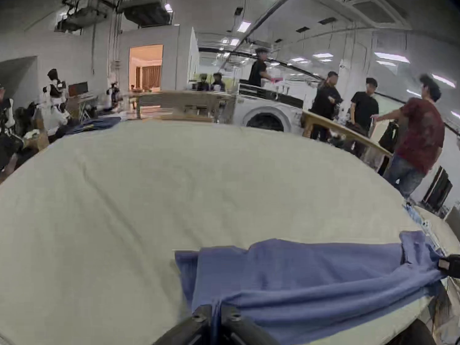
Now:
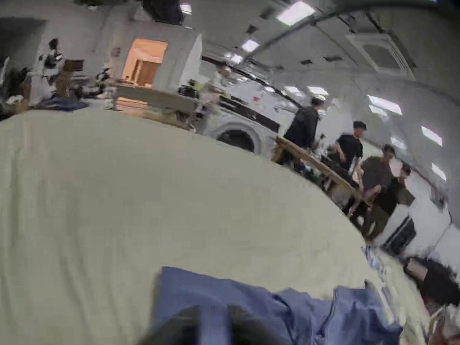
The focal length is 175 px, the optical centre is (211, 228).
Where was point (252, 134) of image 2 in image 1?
[279, 115]
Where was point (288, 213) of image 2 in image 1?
[340, 184]
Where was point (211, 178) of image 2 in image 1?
[274, 164]
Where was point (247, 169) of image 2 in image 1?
[293, 150]
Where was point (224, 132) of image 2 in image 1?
[251, 118]
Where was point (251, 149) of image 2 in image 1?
[281, 129]
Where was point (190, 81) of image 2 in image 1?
[201, 76]
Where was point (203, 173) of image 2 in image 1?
[265, 161]
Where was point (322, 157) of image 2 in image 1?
[346, 122]
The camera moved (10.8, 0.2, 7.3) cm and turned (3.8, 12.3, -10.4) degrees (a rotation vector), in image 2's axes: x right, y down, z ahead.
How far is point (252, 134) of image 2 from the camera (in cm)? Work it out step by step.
Same point in image 1: (279, 115)
Lens distortion: too large to triangulate
Estimated depth: about 128.9 cm
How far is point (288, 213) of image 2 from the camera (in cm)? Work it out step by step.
Same point in image 1: (340, 184)
Lens distortion: too large to triangulate
Estimated depth: about 49.8 cm
